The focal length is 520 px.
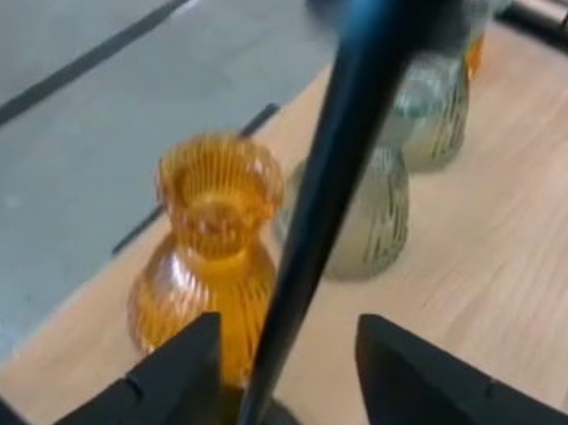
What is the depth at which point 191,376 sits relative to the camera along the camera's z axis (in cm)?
7.3

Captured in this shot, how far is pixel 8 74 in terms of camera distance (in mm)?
1657

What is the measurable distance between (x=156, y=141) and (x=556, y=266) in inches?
56.07

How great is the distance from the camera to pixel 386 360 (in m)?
0.088

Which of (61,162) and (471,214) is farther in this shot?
(61,162)

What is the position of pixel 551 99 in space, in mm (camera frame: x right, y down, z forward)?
(177, -74, 362)

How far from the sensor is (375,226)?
0.802 feet

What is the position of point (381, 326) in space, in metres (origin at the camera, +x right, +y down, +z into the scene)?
(0.018, 0.022, 0.098)

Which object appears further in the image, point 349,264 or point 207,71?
point 207,71

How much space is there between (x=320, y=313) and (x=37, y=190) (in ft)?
4.487

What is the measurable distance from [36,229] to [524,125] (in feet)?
4.249

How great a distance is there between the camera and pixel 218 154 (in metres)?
0.172

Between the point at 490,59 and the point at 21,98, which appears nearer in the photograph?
the point at 490,59

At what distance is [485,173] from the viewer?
318 mm

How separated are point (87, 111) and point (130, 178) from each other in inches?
12.13

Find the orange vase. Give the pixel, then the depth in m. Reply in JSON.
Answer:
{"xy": [205, 256], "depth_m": 0.180}

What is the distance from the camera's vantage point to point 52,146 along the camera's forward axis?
151.3 centimetres

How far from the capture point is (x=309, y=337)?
24.1 cm
